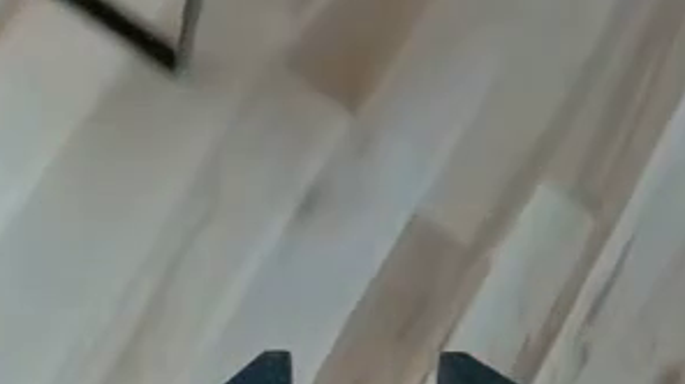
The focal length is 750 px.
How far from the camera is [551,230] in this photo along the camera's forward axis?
35.2cm

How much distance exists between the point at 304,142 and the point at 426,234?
0.068 meters

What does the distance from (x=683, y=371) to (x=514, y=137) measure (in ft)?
0.459

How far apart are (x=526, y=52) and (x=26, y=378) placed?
26.3 centimetres

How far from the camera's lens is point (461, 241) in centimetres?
33.7

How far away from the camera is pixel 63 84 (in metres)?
0.297

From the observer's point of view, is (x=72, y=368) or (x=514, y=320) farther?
(x=514, y=320)

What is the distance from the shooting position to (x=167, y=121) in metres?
0.307

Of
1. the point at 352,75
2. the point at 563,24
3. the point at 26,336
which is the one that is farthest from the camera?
the point at 563,24

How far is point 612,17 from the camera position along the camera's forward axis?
0.382m

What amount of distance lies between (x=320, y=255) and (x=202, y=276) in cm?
5.1

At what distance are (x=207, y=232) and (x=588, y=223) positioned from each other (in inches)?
7.07

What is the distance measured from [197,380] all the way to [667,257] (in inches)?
9.14

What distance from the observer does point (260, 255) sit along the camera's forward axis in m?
0.309

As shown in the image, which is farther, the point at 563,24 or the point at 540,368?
the point at 563,24

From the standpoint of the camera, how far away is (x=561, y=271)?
0.350 meters

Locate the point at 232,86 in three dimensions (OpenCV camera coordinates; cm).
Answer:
(-4.7, -4.4, 31.8)

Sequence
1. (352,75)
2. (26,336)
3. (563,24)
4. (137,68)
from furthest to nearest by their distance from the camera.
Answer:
(563,24) > (352,75) > (137,68) > (26,336)

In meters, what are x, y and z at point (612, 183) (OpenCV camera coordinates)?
(0.128, -0.003, 0.366)

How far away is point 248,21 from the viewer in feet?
1.066

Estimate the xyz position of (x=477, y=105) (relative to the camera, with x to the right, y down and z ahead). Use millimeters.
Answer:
(61, -39, 351)

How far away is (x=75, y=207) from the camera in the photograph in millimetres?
290

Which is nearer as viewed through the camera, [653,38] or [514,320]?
[514,320]
